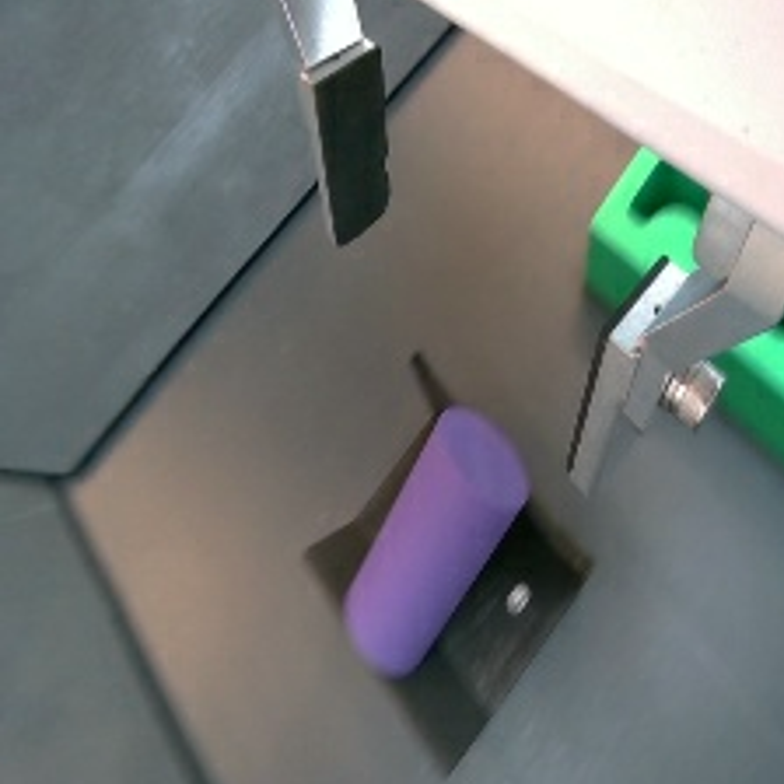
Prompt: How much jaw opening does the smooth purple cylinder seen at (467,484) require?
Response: around 4.9 cm

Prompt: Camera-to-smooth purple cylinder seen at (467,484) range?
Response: around 23.6 cm

